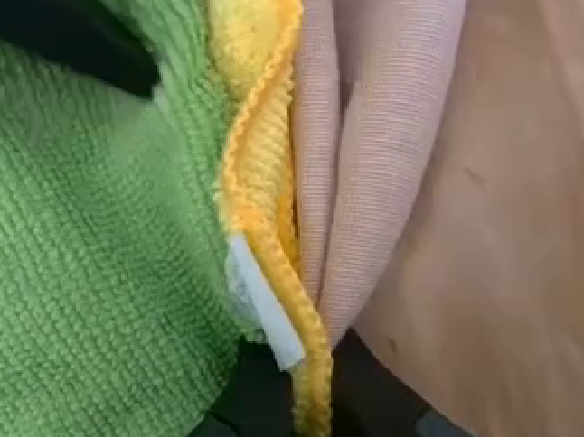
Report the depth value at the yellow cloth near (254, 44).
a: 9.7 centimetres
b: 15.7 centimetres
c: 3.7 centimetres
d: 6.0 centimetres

a

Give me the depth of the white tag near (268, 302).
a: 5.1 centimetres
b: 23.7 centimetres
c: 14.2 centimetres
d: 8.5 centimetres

d

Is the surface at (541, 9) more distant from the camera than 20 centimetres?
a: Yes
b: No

b

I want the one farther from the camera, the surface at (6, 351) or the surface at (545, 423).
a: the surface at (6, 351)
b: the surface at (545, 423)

a

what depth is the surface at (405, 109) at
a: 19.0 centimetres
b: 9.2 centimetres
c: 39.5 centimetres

b

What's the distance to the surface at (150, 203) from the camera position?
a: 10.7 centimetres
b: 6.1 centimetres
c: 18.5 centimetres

a

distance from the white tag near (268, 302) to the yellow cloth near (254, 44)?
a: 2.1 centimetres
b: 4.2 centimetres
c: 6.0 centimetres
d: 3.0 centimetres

b

